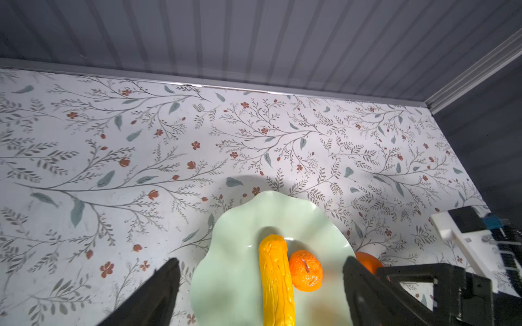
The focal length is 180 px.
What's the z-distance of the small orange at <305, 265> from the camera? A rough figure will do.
26 centimeters
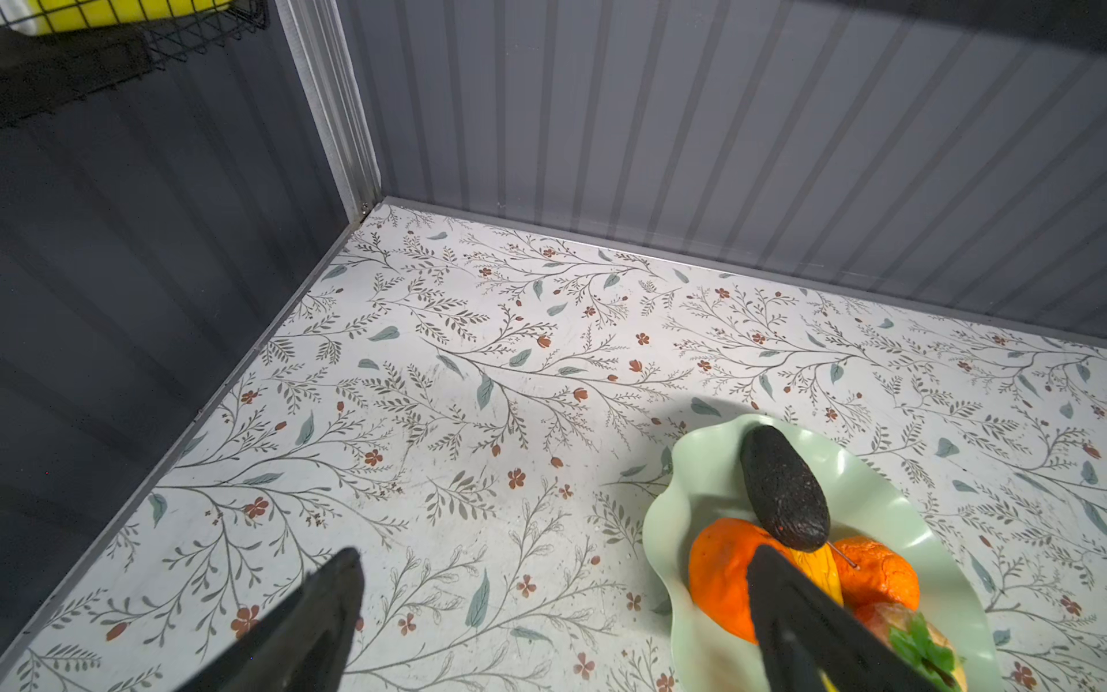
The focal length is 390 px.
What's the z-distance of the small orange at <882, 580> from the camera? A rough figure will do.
27 centimeters
